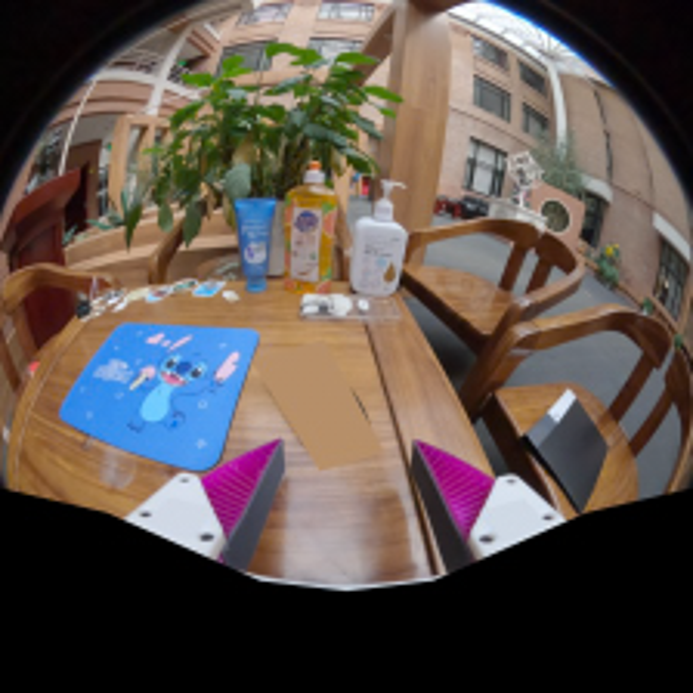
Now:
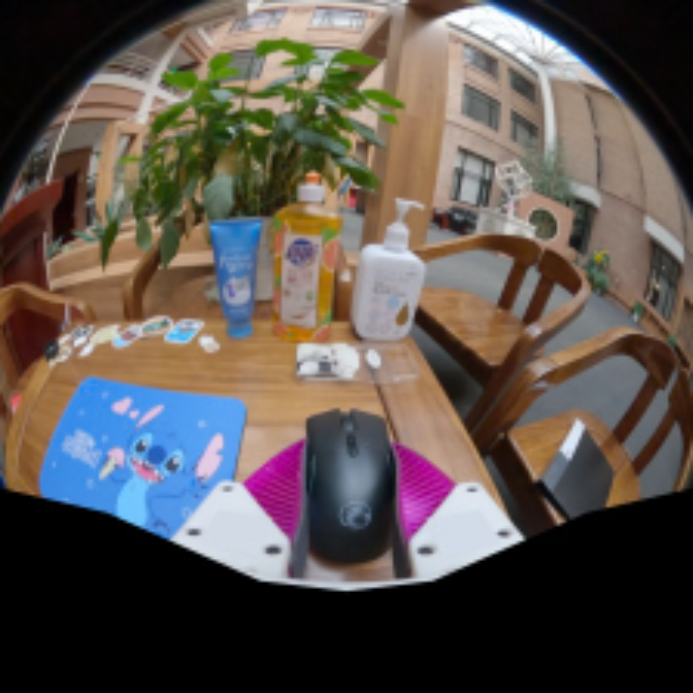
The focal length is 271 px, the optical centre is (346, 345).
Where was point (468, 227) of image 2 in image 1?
[480, 216]
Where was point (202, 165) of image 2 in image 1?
[221, 155]
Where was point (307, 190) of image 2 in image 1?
[312, 174]
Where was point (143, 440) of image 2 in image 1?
[173, 359]
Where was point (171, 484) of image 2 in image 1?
[193, 385]
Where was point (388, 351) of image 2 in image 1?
[377, 301]
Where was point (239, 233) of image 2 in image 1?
[258, 208]
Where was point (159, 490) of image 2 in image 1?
[182, 391]
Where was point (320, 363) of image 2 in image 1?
[319, 306]
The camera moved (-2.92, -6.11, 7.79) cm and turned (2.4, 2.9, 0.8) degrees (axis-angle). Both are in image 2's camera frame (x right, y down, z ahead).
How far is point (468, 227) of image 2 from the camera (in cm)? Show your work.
Match in image 1: (480, 216)
Lens distortion: too large to triangulate
Depth by eye ~ 553.0 cm
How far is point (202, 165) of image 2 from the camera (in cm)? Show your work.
Match in image 1: (221, 155)
Lens distortion: too large to triangulate
Depth by eye ~ 53.3 cm
